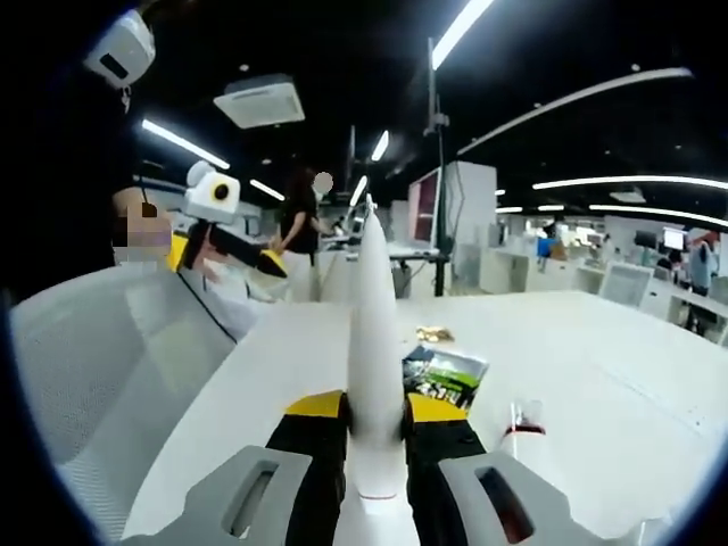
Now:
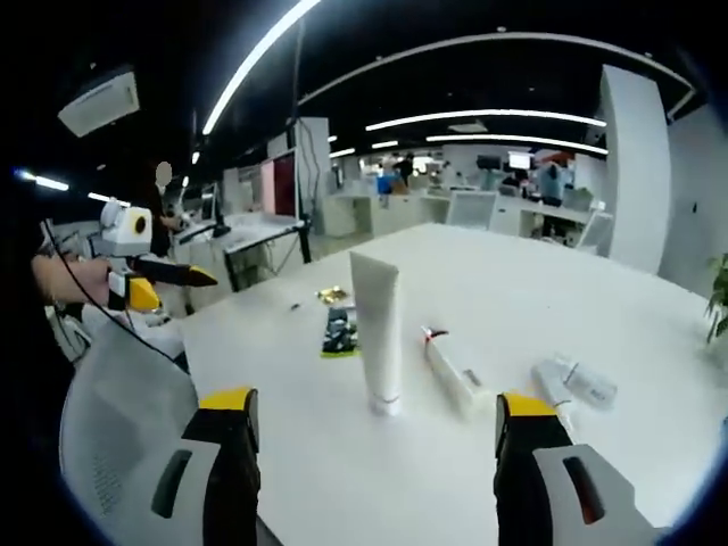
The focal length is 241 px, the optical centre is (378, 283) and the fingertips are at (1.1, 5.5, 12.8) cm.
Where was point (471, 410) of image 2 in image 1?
out of view
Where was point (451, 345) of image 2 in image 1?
[539, 451]
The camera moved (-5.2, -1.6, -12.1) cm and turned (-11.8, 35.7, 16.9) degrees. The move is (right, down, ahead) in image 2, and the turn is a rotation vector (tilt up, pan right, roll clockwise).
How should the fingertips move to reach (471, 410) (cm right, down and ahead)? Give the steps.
Match in image 1: out of view, so can't triangulate
Depth by eye ~ 24.1 cm
Right of the camera ~ 11.0 cm
Down from the camera ~ 14.9 cm
From the fingertips = (right, down, depth) - fingertips = (11.0, 14.9, 24.1) - (1.1, 5.5, 12.8) = (9.9, 9.4, 11.3) cm
Between the fingers? no
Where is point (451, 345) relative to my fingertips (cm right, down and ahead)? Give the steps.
Match in image 1: (539, 451)
Lens distortion: too large to triangulate
Depth by eye ~ 30.6 cm
Right of the camera ~ 9.8 cm
Down from the camera ~ 8.2 cm
From the fingertips = (right, down, depth) - fingertips = (9.8, 8.2, 30.6) - (1.1, 5.5, 12.8) = (8.7, 2.7, 17.8) cm
Between the fingers? no
